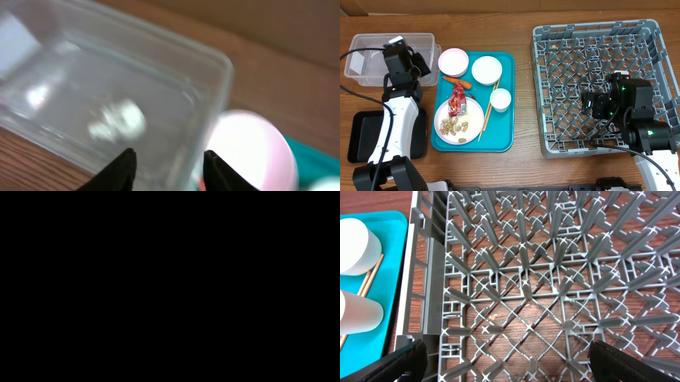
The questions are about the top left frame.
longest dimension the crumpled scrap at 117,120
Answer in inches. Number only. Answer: 3.4
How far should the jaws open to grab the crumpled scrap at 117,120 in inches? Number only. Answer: 2.4
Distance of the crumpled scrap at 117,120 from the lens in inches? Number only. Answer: 10.8
